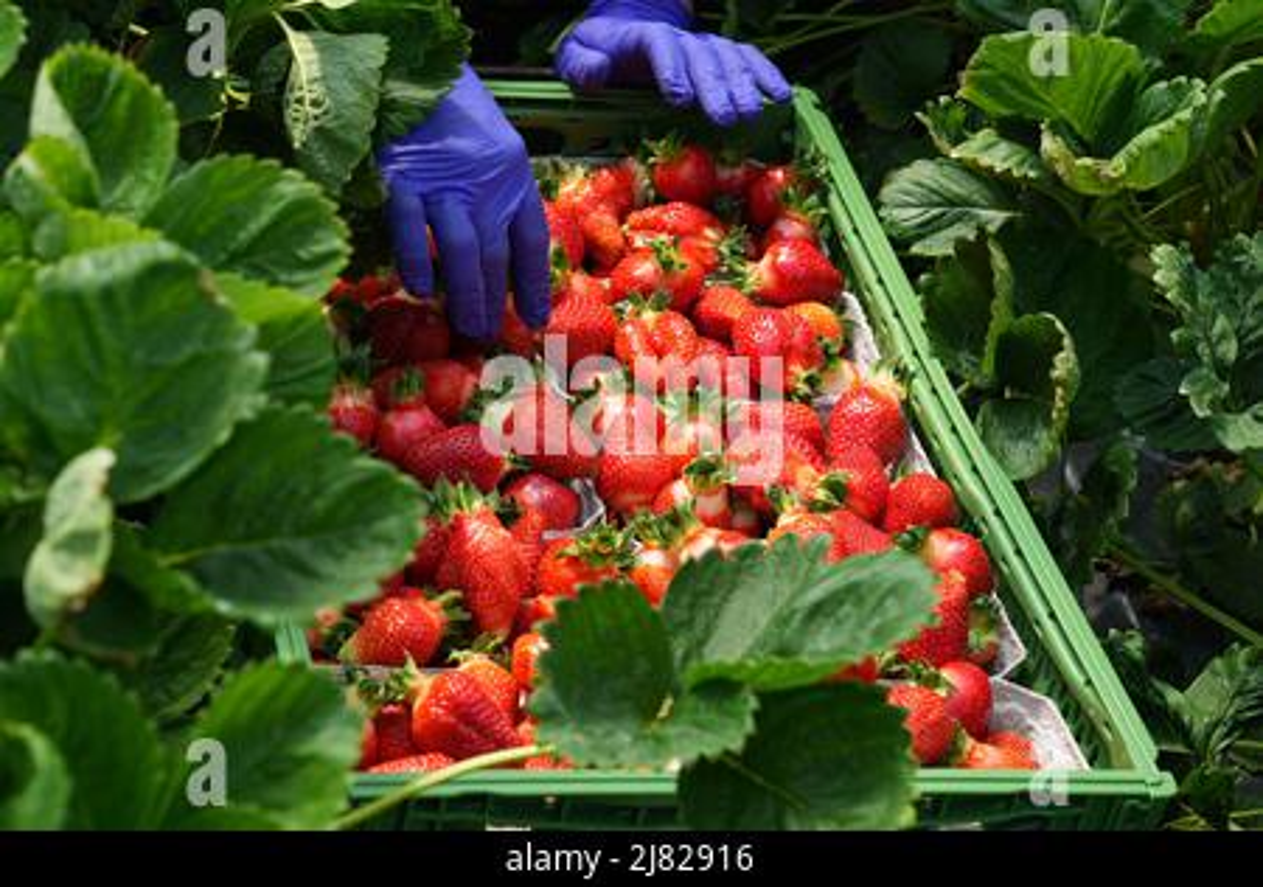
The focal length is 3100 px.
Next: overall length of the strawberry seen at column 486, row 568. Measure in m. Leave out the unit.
0.06

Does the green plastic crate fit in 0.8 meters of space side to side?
yes

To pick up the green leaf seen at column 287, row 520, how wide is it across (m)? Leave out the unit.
0.07

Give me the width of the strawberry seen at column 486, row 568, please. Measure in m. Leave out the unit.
0.04

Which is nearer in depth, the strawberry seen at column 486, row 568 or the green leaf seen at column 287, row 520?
green leaf

